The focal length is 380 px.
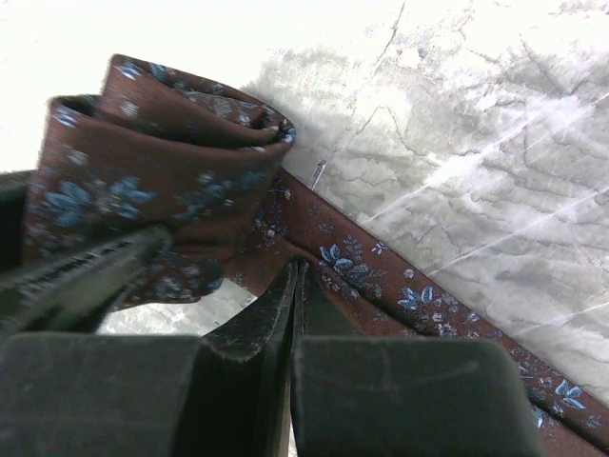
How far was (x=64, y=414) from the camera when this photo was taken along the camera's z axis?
1.18 inches

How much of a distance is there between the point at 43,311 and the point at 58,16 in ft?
0.43

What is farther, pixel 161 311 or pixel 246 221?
pixel 161 311

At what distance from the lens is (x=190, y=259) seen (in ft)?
0.41

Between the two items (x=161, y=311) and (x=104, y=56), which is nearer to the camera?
(x=104, y=56)

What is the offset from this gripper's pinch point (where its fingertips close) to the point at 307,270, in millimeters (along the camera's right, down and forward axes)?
(4, -2, -14)

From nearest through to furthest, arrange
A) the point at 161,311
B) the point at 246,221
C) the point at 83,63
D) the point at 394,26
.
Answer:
the point at 394,26, the point at 246,221, the point at 83,63, the point at 161,311

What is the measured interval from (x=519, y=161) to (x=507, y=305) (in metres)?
0.05

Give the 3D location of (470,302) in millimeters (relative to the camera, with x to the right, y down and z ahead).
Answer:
(58, 28, 135)

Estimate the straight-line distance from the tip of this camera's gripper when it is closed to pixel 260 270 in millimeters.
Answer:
16

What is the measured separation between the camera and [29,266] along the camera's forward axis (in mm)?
80

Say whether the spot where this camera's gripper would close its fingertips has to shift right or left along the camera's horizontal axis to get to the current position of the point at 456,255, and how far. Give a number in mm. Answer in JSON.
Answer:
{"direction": "right", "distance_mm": 56}

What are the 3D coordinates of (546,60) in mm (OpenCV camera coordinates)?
(64, -45, 100)

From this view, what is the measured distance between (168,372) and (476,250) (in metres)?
0.12

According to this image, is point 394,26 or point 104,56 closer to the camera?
point 394,26

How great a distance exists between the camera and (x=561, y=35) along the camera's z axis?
0.320 ft

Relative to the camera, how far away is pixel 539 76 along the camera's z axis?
0.10 m

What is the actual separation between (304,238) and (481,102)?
7.5cm

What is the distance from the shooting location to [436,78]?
111mm

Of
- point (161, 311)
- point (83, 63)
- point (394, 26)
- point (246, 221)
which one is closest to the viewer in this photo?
point (394, 26)

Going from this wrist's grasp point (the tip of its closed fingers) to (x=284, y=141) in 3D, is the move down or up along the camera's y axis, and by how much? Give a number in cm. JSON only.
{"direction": "up", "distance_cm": 4.5}

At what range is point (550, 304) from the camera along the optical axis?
12.5cm

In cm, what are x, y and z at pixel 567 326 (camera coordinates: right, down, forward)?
(8.7, 3.4, 12.6)

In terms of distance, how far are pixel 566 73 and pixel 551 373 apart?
0.10 meters

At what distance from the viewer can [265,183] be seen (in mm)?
122

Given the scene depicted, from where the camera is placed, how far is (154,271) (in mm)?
120

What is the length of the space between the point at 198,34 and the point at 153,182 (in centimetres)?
7.0
